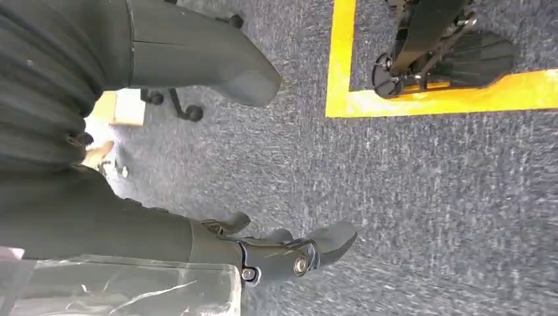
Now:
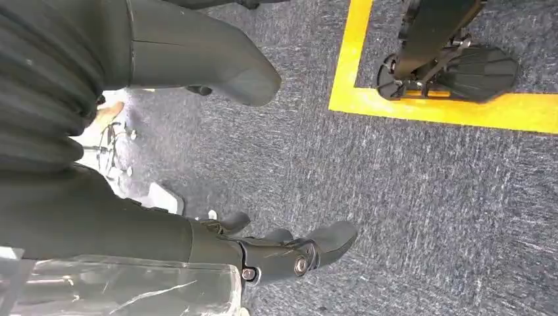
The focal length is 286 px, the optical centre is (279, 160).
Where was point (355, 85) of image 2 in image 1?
[349, 90]
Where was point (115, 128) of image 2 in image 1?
[105, 167]
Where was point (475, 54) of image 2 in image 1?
[469, 41]
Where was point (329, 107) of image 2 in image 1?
[327, 115]
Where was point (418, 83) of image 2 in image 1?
[417, 76]
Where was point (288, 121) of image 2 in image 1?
[285, 135]
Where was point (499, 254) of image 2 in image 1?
[532, 240]
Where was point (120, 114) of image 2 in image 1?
[109, 153]
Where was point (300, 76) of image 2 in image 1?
[292, 89]
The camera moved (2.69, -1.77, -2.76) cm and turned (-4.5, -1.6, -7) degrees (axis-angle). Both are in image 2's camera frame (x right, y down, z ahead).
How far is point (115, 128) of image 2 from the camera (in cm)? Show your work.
Same point in image 1: (105, 167)
Lens distortion: small
With the camera's turn undone = (105, 167) rotated by (4.5, 1.6, 7) degrees = (117, 124)
Disparity in y = 124 - 128 = -4 px, too small to triangulate
Depth ≈ 183.3 cm
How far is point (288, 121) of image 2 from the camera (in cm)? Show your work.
Same point in image 1: (285, 135)
Lens distortion: small
With the camera's turn undone = (285, 135) rotated by (4.5, 1.6, 7) degrees = (297, 114)
Disparity in x = 297 - 288 = 9 px, too small to triangulate
Depth ≈ 83.4 cm
